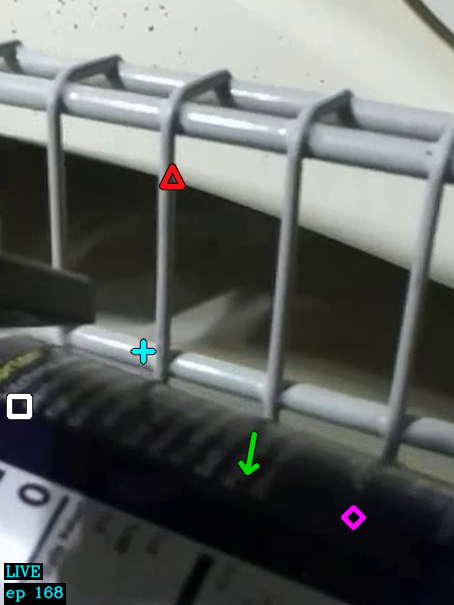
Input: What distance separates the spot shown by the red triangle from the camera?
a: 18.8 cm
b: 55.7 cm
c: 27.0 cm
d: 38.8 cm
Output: a
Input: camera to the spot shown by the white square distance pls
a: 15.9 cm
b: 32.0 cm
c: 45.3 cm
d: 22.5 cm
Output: a
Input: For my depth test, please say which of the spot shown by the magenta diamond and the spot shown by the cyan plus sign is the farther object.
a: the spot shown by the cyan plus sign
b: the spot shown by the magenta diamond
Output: a
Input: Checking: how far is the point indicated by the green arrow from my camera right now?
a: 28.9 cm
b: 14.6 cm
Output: b
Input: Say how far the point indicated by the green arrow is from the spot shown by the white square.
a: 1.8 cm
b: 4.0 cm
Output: b
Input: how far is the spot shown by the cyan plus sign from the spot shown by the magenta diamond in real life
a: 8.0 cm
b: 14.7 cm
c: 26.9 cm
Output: a
